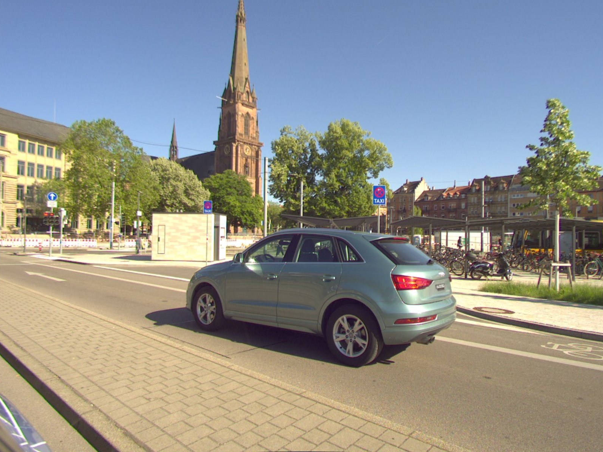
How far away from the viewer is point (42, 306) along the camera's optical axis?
23.3 ft

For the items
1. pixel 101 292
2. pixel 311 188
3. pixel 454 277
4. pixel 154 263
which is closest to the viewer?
pixel 454 277

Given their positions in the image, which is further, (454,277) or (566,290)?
(566,290)

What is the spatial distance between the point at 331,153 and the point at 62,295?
182 feet

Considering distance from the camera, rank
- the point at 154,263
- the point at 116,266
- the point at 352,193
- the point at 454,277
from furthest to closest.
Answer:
the point at 352,193
the point at 154,263
the point at 116,266
the point at 454,277

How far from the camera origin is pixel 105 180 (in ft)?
199

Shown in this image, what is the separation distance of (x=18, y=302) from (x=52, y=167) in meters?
81.8

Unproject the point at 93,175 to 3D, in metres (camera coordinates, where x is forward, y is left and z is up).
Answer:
(59.46, 32.66, 7.76)

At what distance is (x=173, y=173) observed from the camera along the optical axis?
73.3 meters

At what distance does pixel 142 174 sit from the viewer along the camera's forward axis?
64.7 metres

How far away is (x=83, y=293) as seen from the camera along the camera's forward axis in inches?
387

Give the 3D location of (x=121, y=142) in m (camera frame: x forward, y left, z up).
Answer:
(66.01, 31.32, 14.17)

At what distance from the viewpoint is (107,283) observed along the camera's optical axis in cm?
1233

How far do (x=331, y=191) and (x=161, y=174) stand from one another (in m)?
33.5

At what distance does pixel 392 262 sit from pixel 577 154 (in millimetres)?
9648

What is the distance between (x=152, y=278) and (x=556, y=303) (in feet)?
42.8

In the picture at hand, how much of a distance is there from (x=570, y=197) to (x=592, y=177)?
79.8 inches

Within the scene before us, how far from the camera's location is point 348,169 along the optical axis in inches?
2493

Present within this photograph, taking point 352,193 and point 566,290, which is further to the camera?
point 352,193

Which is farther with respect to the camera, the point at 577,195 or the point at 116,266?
the point at 116,266

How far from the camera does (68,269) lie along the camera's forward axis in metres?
18.2

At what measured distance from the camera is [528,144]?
11571 millimetres

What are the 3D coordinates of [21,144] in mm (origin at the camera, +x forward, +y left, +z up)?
(70444, 52076, 14791)
